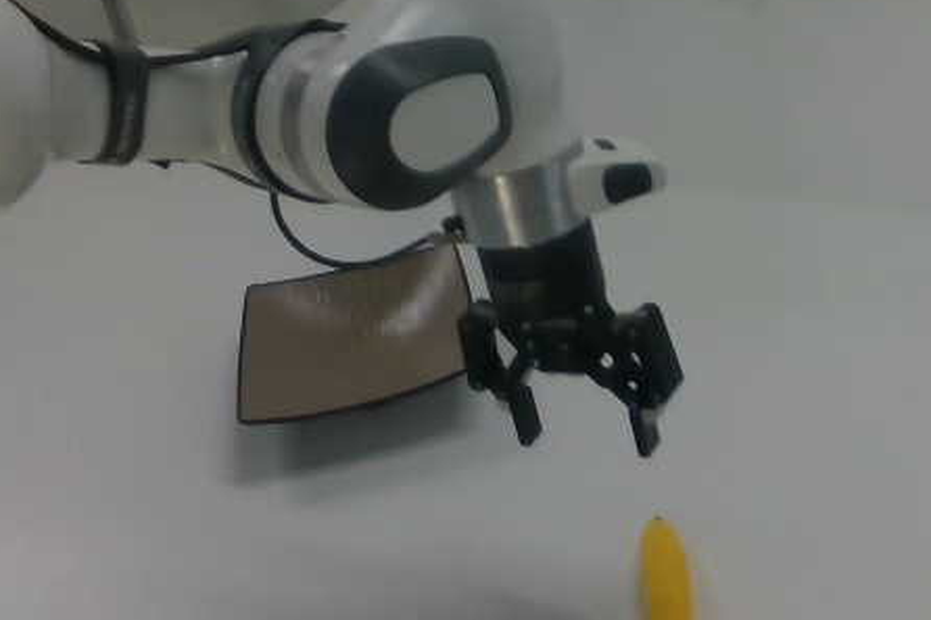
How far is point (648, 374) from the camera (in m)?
0.79
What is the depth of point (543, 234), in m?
0.75
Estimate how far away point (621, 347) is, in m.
0.82
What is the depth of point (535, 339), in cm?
81.3
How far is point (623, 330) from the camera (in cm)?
79.3
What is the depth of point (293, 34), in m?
0.72
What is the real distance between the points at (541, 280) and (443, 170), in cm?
12.4
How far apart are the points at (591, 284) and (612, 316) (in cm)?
2.7
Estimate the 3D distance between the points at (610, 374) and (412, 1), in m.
0.27
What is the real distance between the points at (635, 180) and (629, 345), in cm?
10.3
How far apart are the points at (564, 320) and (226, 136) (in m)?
0.23
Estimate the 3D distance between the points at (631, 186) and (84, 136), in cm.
31.0
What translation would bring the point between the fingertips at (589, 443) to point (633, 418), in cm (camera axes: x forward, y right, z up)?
-4.3, 2.8, 2.3
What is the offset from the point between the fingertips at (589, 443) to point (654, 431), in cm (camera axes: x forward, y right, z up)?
-3.9, 4.2, 1.4
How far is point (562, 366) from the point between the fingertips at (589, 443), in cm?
6.9
